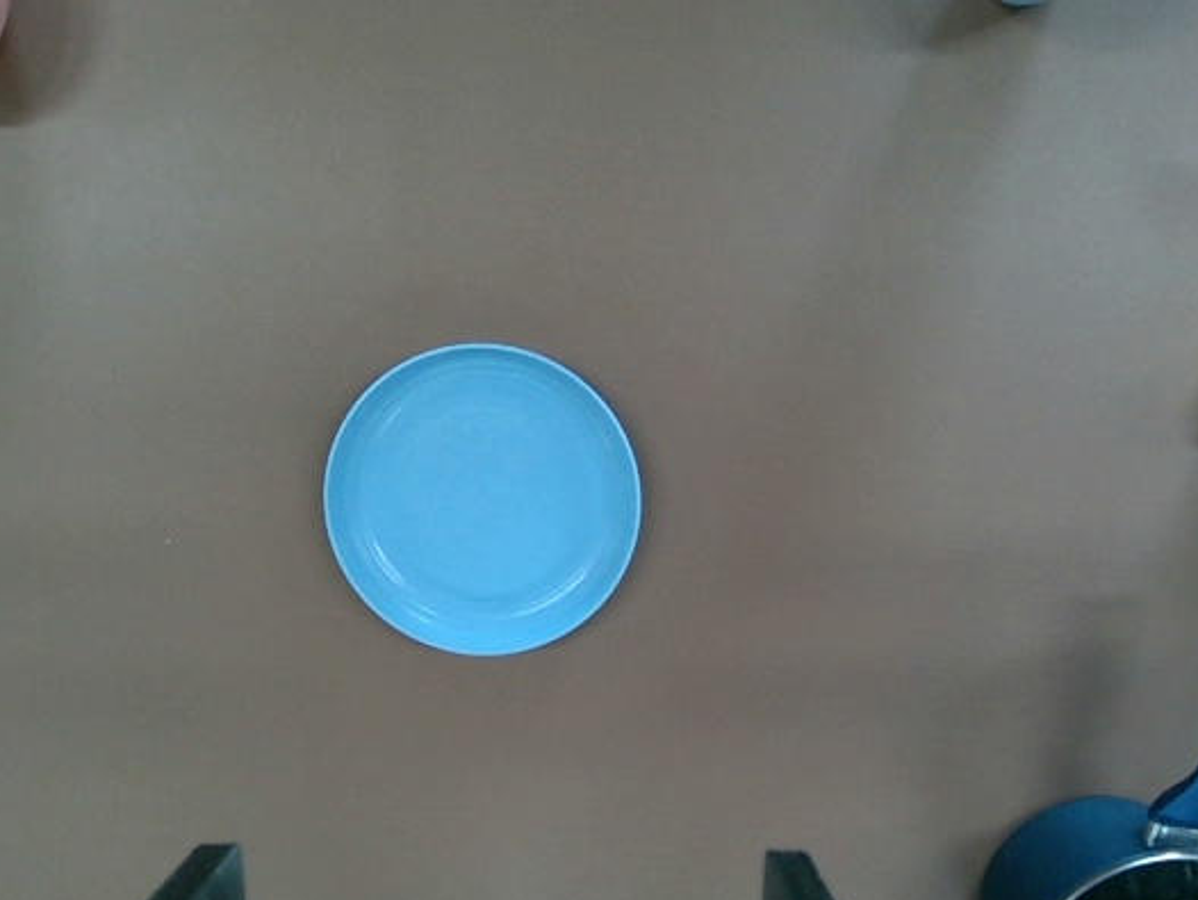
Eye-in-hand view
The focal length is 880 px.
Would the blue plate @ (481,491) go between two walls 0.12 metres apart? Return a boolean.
False
